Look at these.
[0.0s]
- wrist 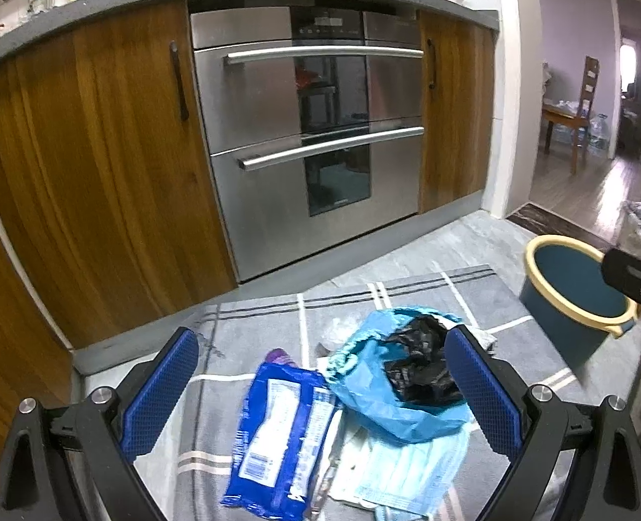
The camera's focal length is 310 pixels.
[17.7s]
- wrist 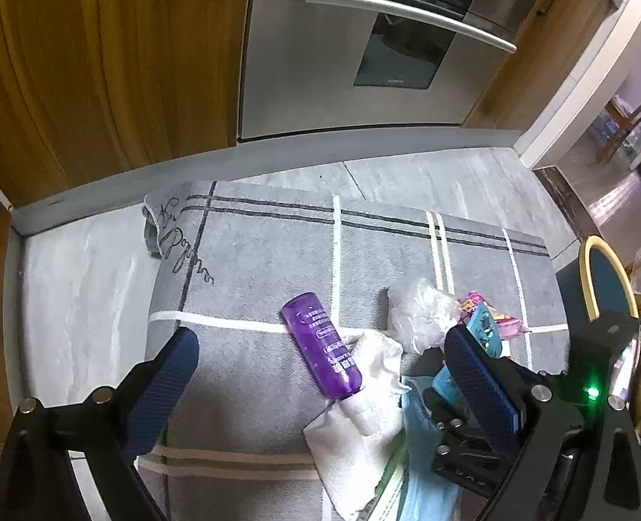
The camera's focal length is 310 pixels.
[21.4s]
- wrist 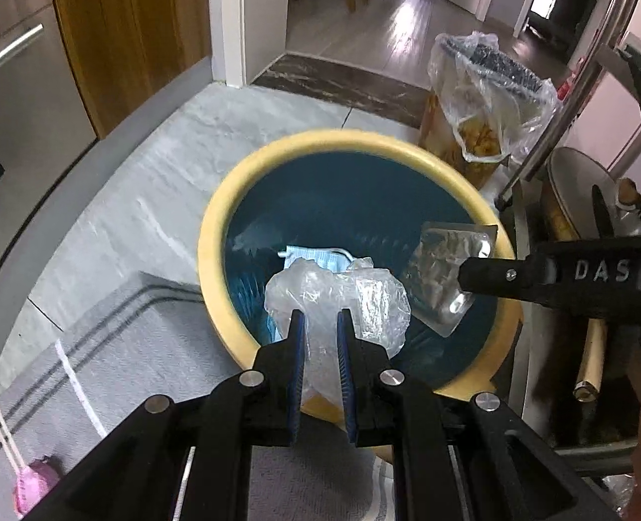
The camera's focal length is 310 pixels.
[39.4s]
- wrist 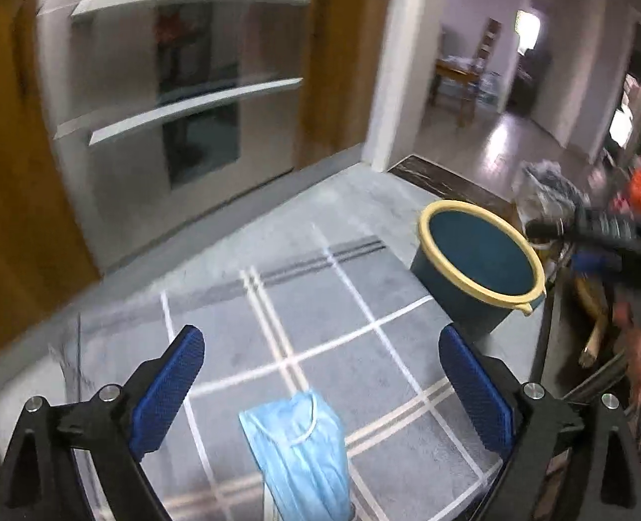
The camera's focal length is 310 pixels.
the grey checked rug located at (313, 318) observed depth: 39 centimetres
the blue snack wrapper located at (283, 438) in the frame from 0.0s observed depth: 26 centimetres
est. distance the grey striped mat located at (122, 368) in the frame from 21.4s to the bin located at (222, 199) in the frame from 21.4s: 15 centimetres
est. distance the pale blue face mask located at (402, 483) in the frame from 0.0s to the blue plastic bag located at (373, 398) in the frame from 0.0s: 9 centimetres
